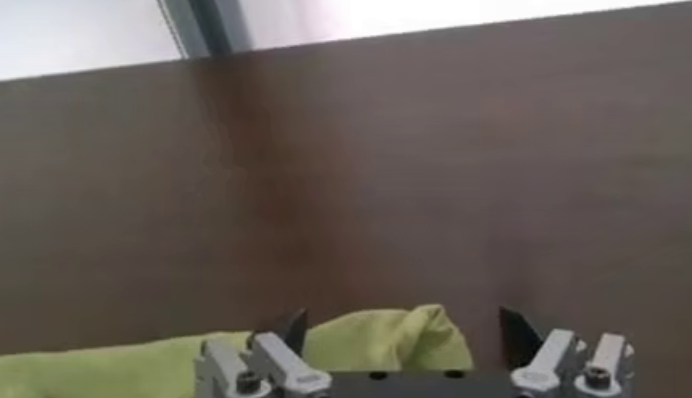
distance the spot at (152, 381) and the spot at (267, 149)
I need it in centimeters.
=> approx. 18.5 centimeters
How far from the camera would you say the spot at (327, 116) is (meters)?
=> approx. 0.397 meters
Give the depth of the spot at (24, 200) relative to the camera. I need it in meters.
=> approx. 0.403 meters
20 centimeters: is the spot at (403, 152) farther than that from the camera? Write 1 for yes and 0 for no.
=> 1
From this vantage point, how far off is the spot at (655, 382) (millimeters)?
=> approx. 192 millimeters
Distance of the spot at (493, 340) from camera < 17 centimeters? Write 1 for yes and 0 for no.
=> 0
